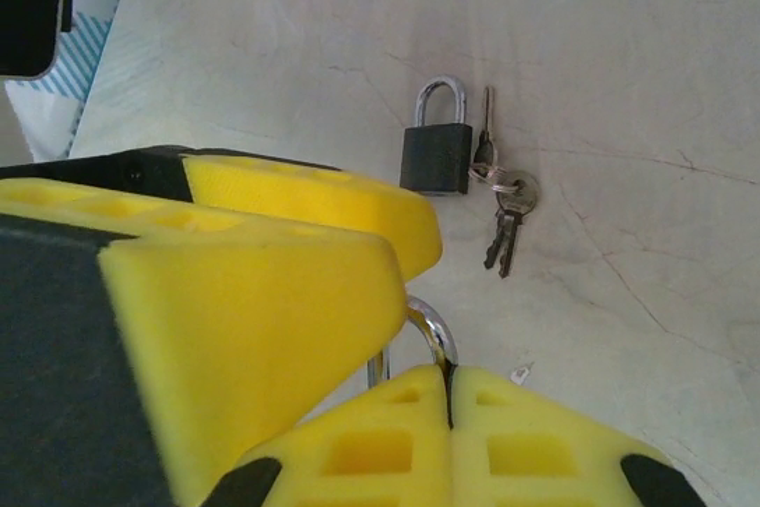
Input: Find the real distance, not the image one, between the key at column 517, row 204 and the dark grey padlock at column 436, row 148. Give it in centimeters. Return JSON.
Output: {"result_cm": 4.1}
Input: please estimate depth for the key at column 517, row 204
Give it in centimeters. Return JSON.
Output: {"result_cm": 20.5}
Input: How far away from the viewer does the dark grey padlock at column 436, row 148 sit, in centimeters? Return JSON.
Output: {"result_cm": 22.2}
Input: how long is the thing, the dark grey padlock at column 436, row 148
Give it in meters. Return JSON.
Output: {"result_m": 0.052}
